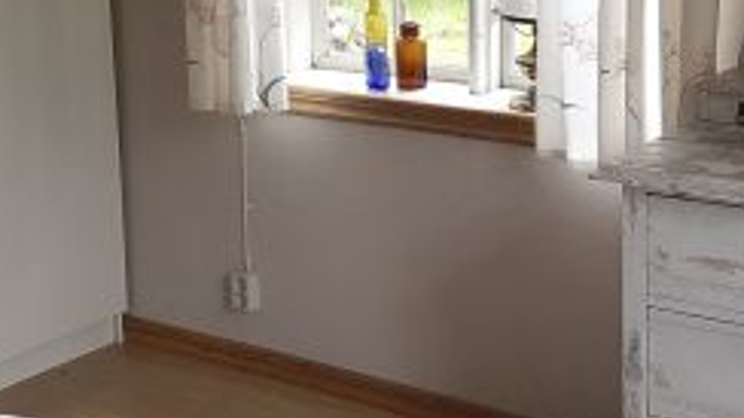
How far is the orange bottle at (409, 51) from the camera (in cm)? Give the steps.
Endpoints: (410, 20), (412, 90)
Real span ≈ 15.6 cm
Span in the image = √((412 - 410)² + (90 - 20)²) = 70 px
Focal length ≈ 1480 px
Depth = focal length × real span / span in the image = 1480 × 15.6 / 70 = 329.8 cm
